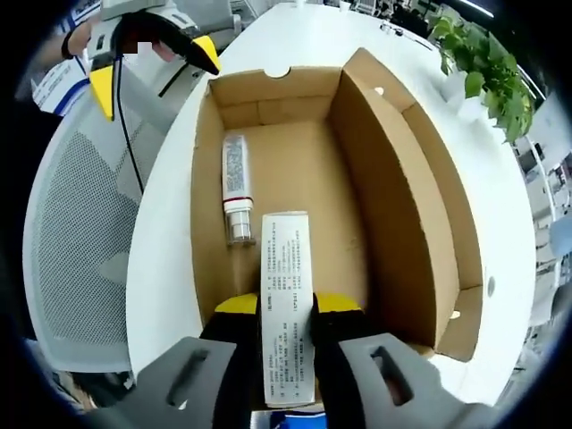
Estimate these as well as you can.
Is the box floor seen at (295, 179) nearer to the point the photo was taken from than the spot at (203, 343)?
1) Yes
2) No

2) No

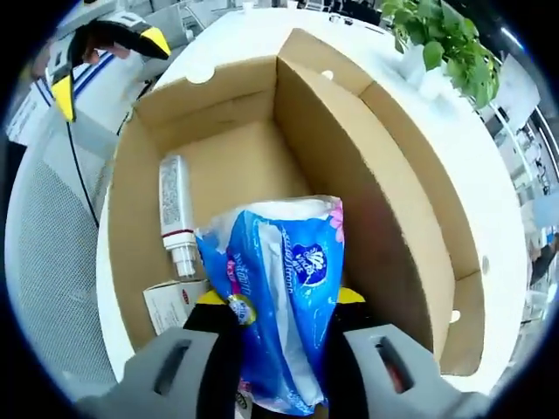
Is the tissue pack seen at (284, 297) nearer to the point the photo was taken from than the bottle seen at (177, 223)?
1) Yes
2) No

1) Yes

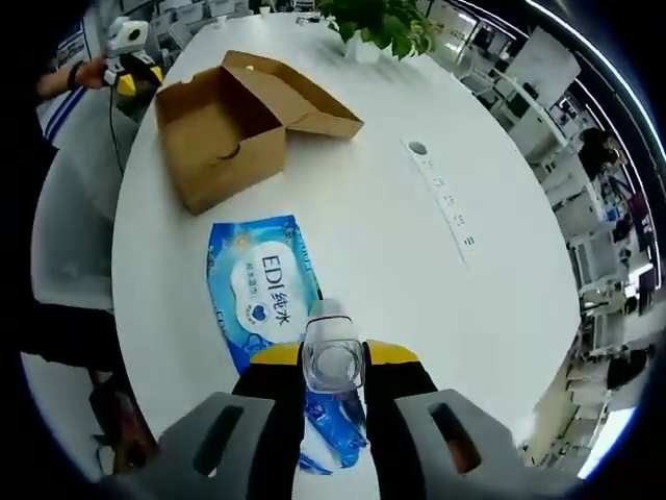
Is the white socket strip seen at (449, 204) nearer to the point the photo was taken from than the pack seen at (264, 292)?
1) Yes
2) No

2) No

